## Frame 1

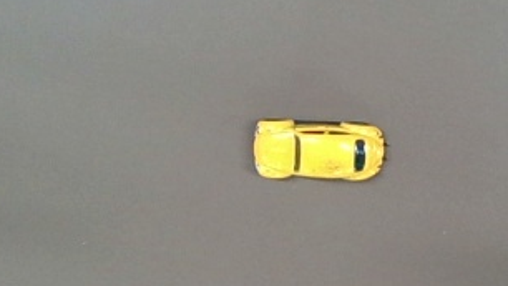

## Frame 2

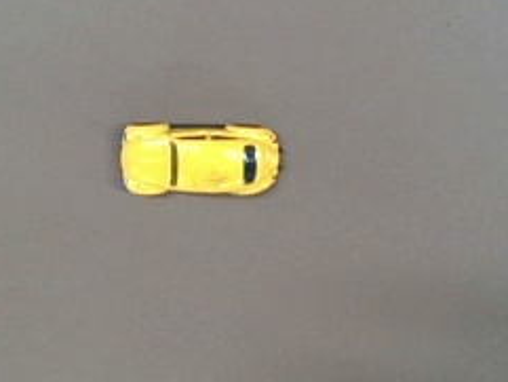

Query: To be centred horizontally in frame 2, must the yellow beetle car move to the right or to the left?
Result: right
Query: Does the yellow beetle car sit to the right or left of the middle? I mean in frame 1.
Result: right
